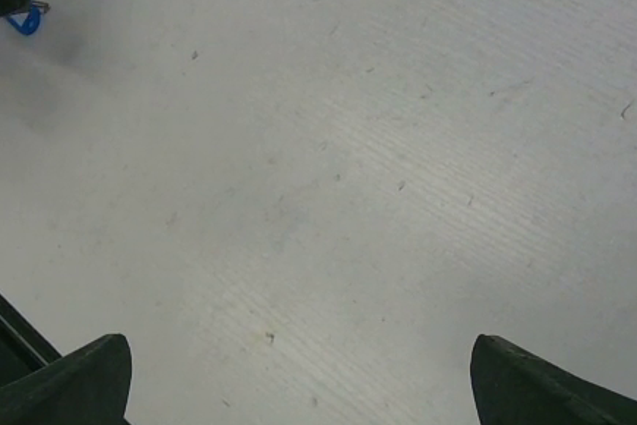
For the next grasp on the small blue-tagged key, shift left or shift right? Left.
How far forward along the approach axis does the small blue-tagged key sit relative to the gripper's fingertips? 0.338 m.
